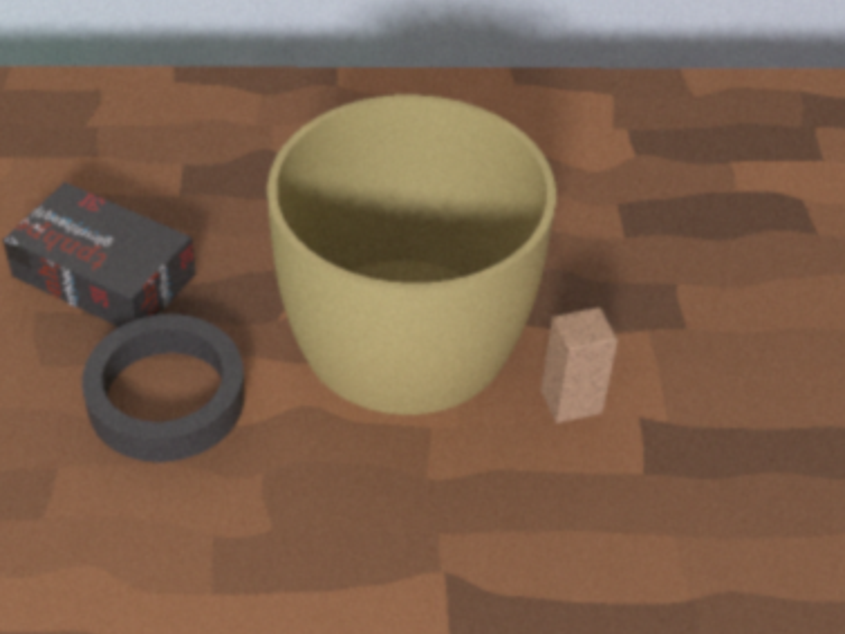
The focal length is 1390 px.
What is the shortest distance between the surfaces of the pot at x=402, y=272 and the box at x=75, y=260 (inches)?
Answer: ~2.9 inches
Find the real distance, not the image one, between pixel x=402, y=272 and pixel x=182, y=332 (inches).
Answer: ~6.4 inches
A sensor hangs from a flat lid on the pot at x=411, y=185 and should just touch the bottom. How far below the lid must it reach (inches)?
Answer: ~5.1 inches
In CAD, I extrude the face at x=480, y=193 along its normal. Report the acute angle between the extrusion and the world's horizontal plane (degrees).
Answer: ~5 degrees
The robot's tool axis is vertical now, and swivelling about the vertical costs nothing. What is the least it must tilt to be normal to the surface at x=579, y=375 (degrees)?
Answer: ~90 degrees
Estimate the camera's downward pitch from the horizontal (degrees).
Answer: ~48 degrees
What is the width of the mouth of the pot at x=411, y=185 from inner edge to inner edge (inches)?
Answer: ~6.3 inches
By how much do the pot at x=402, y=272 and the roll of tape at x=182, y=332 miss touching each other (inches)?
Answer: ~1.4 inches
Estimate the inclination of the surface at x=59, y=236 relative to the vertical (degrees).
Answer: ~90 degrees
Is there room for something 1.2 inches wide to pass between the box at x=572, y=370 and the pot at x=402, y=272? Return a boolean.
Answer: False
